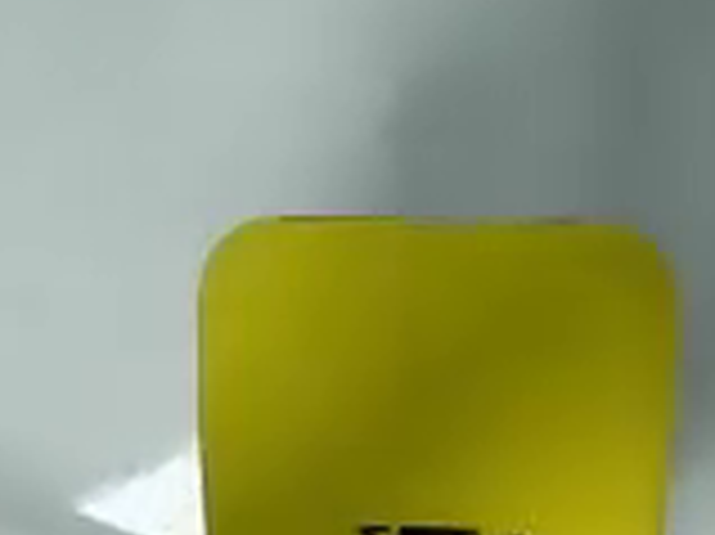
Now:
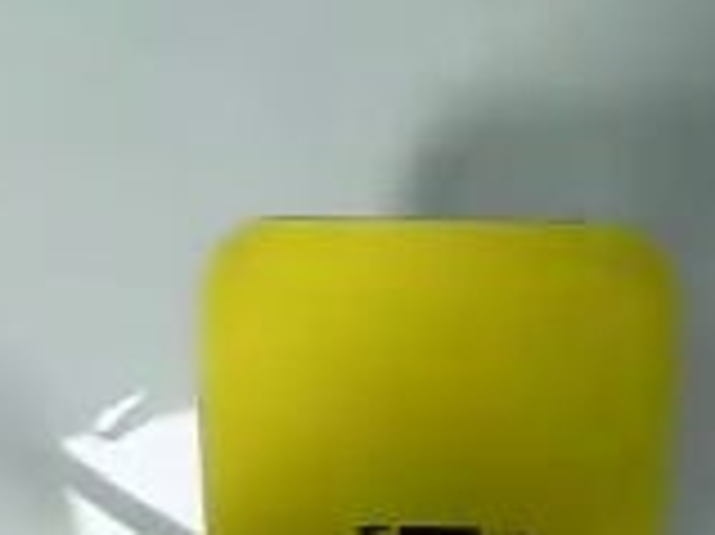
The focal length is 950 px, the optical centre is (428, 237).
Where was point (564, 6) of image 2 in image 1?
out of view
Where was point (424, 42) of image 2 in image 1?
[356, 39]
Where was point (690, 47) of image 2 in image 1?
out of view
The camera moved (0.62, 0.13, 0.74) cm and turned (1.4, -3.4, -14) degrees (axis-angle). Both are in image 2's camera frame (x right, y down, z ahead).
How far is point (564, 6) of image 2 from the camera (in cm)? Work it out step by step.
Match in image 1: out of view, so can't triangulate
Depth ≈ 16.0 cm
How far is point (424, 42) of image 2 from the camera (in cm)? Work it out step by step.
Match in image 1: (356, 39)
Lens distortion: small
Corrected for the turn = (356, 39) rotated by (-1.4, 3.4, 14) degrees = (459, 59)
Parallax in x = 459 - 424 = 35 px
Pixels from centre = 459 - 428 = 31 px
Depth = (focal length × move right - pixels from centre × move ahead) / parallax = (950 × 0.62 - 31 × 0.74) / 35 = (589 - 22.94) / 35 = 566.06 / 35 = 16.2 cm
